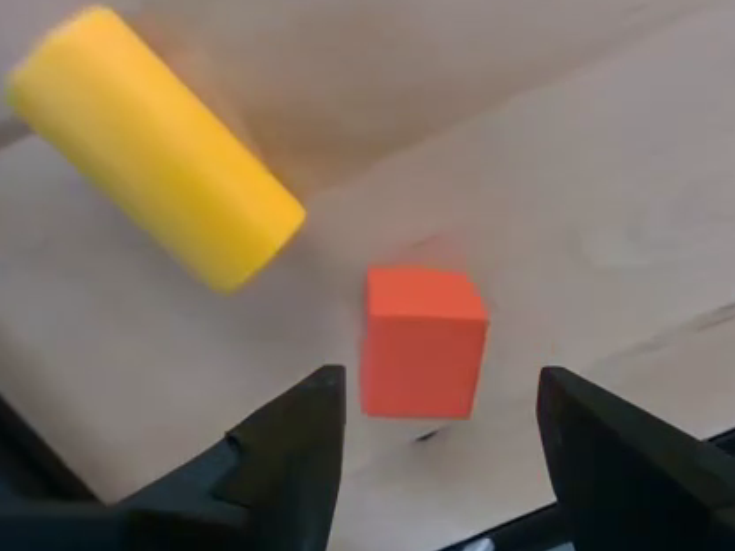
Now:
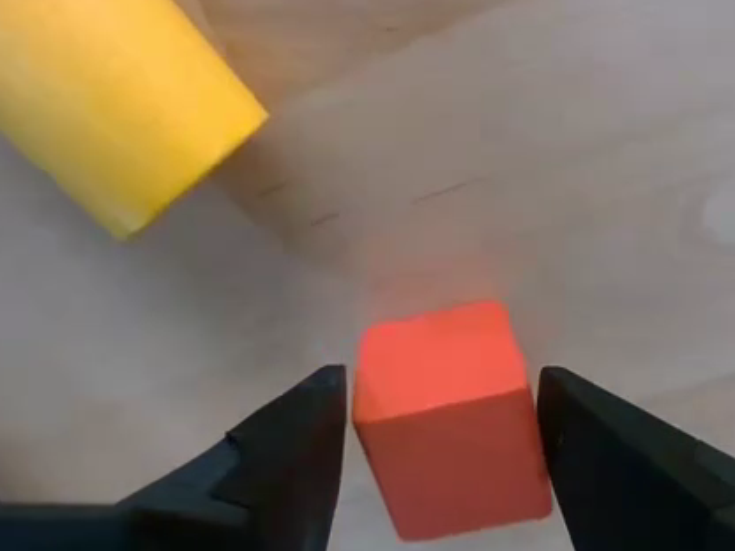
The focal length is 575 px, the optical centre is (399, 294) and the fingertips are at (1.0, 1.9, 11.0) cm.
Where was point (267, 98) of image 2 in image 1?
[303, 199]
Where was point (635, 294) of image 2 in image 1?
[551, 297]
